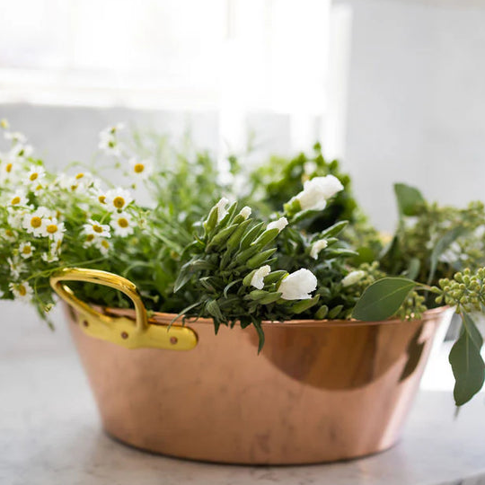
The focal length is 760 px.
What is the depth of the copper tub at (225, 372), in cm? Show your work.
Edges: (51, 285), (441, 327)
Real size: about 31.9 cm
Size in the image = sqrt((441 - 51)^2 + (327 - 285)^2) = 392 px
Distance = focal length * real size / size in the image = 760 * 31.9 / 392 = 61.8 cm
